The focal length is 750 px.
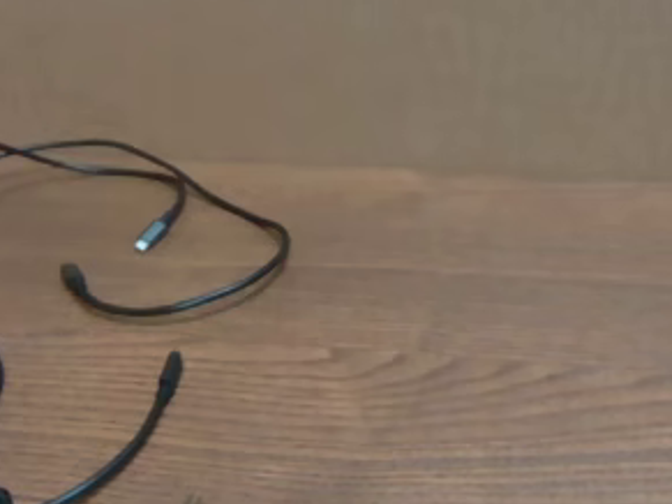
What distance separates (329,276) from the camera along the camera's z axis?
47.3 centimetres

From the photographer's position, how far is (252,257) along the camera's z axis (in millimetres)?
498

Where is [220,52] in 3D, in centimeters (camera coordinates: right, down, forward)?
(-9.1, -15.9, 61.0)

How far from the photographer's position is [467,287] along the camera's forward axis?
45.5 cm

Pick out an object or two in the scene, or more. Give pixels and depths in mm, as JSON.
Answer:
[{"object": "cardboard wall", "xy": [460, 12], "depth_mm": 560}]

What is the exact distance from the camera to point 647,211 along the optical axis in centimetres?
53.5

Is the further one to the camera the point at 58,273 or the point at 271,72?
the point at 271,72

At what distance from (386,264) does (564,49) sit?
0.743 ft

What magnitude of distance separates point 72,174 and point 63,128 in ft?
0.206

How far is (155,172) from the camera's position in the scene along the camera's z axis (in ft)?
2.034

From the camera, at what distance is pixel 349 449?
1.116 feet

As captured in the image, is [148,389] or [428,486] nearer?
[428,486]

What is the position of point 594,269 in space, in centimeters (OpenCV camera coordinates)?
(16.6, 1.1, 46.9)

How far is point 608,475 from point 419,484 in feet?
0.273

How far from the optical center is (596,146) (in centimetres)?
58.7

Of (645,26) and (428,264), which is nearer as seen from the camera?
(428,264)

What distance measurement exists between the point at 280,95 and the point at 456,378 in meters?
0.323

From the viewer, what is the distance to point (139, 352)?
413 millimetres
